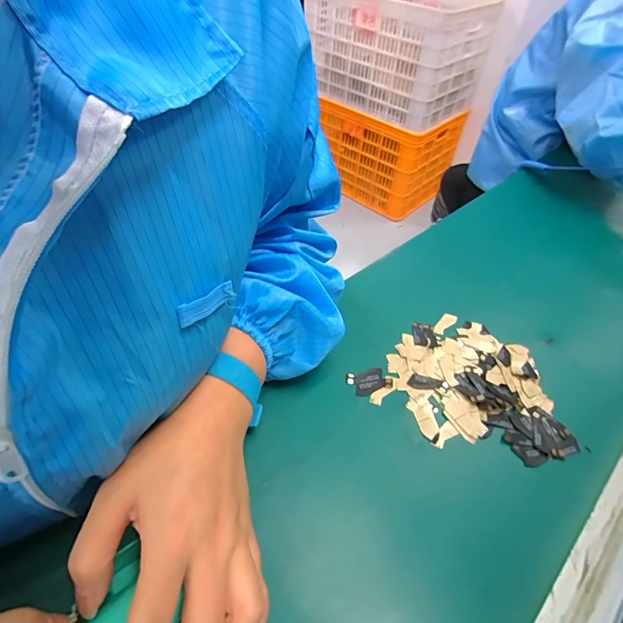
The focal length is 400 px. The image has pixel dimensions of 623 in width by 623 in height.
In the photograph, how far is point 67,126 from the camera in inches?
5.94

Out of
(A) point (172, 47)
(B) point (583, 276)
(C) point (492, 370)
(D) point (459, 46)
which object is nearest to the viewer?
(A) point (172, 47)

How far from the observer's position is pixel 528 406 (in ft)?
1.173

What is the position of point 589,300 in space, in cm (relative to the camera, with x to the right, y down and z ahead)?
(39.3, -1.6, 55.9)

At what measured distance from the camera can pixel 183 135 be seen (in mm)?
196

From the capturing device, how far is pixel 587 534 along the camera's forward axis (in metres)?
0.291

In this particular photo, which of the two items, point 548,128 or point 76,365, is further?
point 548,128

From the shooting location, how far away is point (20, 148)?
0.489 feet

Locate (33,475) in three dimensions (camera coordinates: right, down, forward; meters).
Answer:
(-0.125, 0.074, 0.178)

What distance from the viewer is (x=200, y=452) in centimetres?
23.7

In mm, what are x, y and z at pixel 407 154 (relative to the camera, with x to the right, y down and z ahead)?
(391, -641, 1616)

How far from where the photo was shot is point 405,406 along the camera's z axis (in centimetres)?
35.1

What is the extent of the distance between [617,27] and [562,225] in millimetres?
288

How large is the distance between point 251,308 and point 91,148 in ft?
0.552

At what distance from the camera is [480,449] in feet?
1.083

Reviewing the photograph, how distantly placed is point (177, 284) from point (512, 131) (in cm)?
82.6

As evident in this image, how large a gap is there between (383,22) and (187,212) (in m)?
1.638

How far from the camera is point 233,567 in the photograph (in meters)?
0.217

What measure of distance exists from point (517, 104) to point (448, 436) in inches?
28.69

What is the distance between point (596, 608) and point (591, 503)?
7.1 cm

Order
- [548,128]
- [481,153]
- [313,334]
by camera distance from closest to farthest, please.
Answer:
[313,334] < [548,128] < [481,153]

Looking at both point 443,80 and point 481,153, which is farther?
point 443,80

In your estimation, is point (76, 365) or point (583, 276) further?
point (583, 276)
